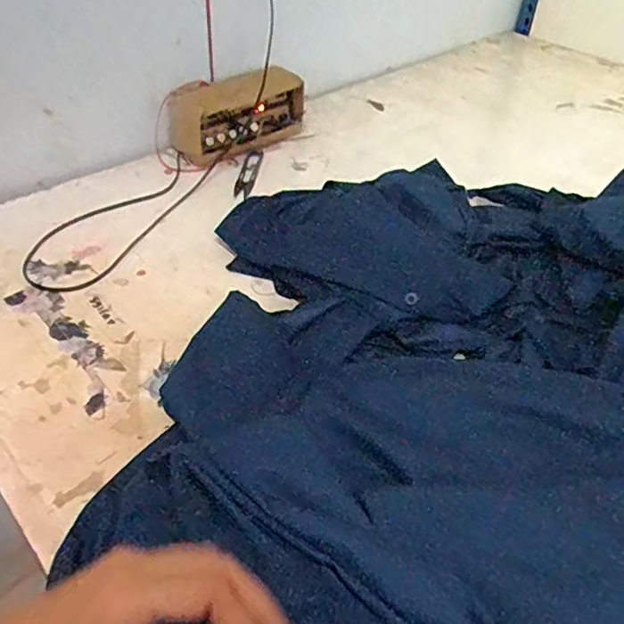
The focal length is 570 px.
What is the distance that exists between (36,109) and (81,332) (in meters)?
0.272

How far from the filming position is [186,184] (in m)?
0.716

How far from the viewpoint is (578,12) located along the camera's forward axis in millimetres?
1077

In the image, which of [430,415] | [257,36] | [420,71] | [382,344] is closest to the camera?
[430,415]

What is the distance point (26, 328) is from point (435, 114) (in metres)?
0.668

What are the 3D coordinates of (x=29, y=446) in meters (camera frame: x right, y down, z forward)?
(-0.223, 0.106, 0.454)

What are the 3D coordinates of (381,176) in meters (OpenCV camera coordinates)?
(0.078, -0.154, 0.650)

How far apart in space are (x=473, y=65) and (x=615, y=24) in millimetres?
278

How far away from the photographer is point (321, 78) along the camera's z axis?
952 mm

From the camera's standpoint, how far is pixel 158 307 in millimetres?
562

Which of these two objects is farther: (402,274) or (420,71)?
(420,71)

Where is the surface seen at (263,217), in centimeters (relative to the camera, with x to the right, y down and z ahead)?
(-5.3, -10.2, 62.4)

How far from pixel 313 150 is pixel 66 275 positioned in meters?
0.376

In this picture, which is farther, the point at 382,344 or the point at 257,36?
the point at 257,36

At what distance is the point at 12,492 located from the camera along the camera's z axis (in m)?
0.423

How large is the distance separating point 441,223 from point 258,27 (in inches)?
15.92

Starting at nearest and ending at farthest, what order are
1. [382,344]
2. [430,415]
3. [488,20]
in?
[430,415]
[382,344]
[488,20]

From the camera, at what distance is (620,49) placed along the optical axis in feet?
3.538

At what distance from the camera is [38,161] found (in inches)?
27.76

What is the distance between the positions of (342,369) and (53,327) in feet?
0.920

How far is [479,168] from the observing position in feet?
2.659

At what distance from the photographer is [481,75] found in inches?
40.01

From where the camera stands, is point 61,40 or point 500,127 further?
point 500,127
